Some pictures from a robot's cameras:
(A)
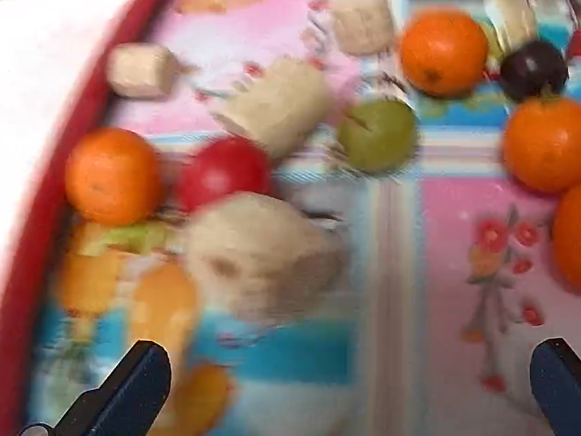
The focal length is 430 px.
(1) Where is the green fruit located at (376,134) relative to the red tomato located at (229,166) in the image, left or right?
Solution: Right
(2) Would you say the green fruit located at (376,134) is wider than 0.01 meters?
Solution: Yes
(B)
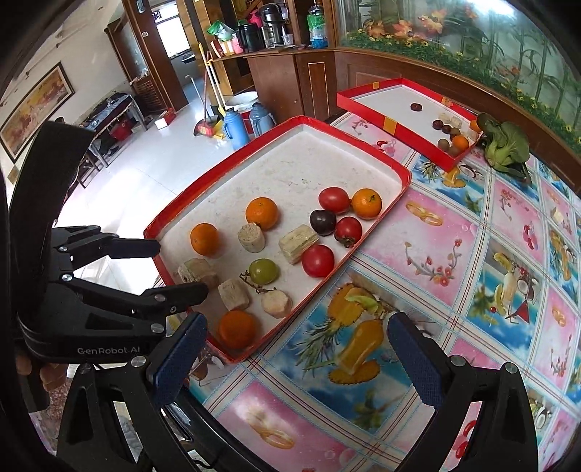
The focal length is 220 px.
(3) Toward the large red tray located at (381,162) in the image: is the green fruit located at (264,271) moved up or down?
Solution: Up
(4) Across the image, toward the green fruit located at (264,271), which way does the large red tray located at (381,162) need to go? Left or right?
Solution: Left
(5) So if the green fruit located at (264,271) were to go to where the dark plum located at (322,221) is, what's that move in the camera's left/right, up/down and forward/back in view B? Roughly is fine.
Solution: 0.06 meters right, 0.05 meters up, 0.02 meters forward
